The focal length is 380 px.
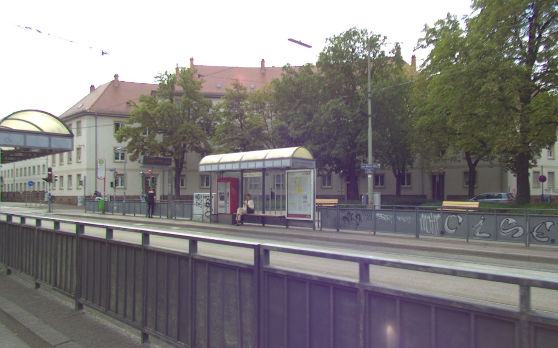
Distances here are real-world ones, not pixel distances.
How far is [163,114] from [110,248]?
30.1 meters

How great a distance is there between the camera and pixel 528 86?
18.6m

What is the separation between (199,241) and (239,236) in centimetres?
161

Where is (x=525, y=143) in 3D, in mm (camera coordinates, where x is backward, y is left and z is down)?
(-18532, -12025, -1441)

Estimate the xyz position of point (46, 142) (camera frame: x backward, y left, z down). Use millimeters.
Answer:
(-7512, 4530, -603)

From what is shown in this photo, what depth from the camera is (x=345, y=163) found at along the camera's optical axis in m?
26.5

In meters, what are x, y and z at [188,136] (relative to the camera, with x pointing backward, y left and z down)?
(-38.45, 9.07, -3.68)

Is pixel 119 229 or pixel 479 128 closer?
pixel 119 229

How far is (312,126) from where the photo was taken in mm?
28406

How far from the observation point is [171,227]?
1629 cm

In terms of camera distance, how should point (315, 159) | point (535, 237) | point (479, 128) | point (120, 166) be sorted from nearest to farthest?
1. point (535, 237)
2. point (315, 159)
3. point (479, 128)
4. point (120, 166)

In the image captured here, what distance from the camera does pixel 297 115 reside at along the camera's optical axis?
29.8 m

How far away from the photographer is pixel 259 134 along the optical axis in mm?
34405

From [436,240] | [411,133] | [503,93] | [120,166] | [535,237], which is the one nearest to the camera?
[535,237]

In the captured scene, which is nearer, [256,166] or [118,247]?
[118,247]

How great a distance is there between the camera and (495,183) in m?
37.7

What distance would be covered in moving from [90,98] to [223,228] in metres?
43.1

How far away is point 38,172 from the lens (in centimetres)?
7197

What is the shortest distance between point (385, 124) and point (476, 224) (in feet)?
55.1

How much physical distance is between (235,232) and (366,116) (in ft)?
45.7

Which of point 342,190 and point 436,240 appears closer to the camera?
point 436,240

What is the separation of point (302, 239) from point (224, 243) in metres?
2.32

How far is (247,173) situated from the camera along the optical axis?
16.4m
